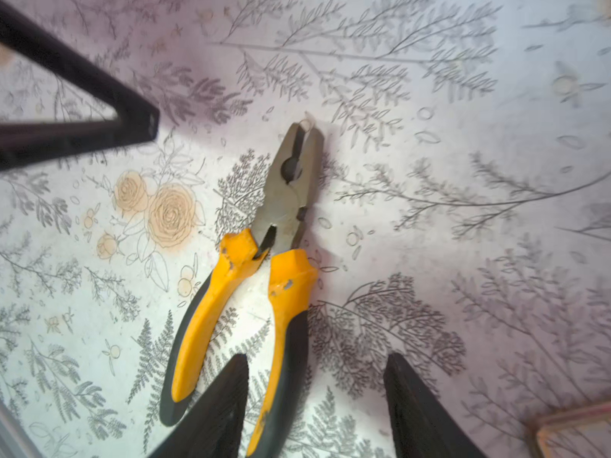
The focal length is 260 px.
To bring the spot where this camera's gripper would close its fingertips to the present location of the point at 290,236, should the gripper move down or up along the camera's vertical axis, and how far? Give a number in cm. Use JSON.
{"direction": "up", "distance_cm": 4.5}

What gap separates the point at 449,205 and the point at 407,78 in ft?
0.21

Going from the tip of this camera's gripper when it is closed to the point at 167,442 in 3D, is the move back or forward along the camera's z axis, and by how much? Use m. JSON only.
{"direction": "back", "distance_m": 0.034}

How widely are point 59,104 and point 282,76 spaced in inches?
7.83

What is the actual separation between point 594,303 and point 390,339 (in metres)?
0.08

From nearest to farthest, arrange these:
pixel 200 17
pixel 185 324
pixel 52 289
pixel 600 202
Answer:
pixel 600 202
pixel 185 324
pixel 200 17
pixel 52 289

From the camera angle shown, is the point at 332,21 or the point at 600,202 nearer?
the point at 600,202

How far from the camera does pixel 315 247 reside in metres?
0.14

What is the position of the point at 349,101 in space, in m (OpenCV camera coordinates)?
(0.024, -0.064, 0.135)

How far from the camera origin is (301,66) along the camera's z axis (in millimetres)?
146

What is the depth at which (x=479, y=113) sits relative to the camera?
11.3 cm

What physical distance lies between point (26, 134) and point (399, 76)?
0.465ft

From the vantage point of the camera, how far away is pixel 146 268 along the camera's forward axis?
0.563ft

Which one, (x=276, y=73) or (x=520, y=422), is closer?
(x=520, y=422)

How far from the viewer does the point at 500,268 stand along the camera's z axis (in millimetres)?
107

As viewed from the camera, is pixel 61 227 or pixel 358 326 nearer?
pixel 358 326

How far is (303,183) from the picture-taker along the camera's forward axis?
0.409 feet

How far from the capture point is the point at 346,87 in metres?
0.14

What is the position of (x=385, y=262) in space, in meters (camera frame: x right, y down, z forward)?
(0.039, 0.015, 0.123)

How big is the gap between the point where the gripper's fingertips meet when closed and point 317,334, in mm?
36

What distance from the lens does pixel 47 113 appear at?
22.1 cm

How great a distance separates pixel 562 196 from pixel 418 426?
0.341 feet

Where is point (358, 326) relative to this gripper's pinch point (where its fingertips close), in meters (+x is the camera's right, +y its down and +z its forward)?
(0.022, -0.004, 0.029)

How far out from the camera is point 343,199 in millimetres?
132

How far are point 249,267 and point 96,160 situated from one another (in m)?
0.16

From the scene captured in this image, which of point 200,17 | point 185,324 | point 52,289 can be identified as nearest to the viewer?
point 185,324

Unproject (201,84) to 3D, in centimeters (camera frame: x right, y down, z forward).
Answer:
(-6.8, -8.8, 16.9)
